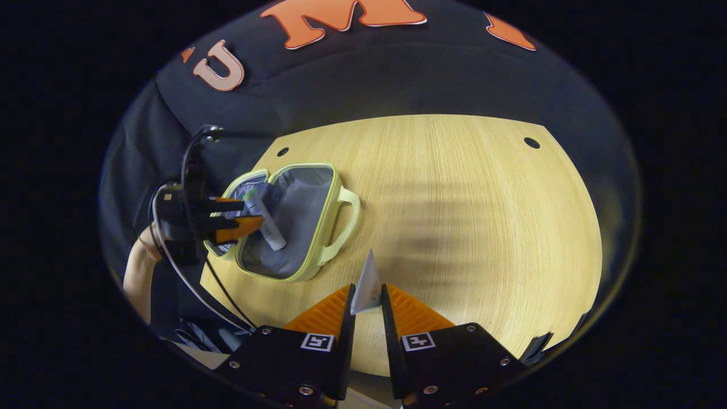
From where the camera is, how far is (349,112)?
1.774 feet

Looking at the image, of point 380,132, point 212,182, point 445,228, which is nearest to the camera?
point 445,228

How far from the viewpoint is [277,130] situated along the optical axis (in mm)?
650

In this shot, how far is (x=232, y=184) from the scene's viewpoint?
49.4cm

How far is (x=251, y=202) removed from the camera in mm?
317

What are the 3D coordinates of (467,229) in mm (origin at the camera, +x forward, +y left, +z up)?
(300, -192, -41)

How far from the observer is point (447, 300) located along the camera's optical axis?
0.811 ft

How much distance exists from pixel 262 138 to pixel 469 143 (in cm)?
83.4

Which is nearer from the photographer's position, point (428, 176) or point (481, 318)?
point (481, 318)

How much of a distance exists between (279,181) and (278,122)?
353 mm

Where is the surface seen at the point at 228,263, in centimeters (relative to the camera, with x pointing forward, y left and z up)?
(42.6, 41.9, -18.9)

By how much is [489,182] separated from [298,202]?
460mm

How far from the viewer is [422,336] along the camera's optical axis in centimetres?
6.4

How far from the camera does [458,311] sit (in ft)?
0.75

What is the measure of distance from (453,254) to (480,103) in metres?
0.50

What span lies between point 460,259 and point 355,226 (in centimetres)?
19.8

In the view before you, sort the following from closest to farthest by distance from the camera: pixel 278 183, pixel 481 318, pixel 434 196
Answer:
pixel 481 318 < pixel 434 196 < pixel 278 183

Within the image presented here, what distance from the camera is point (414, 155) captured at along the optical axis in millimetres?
429

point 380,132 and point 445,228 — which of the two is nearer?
point 445,228

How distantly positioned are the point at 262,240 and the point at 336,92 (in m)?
0.52

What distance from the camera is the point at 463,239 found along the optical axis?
293 millimetres

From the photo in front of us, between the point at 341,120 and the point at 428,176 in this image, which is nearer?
the point at 428,176

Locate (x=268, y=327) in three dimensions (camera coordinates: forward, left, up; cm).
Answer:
(6.5, 4.8, -6.8)
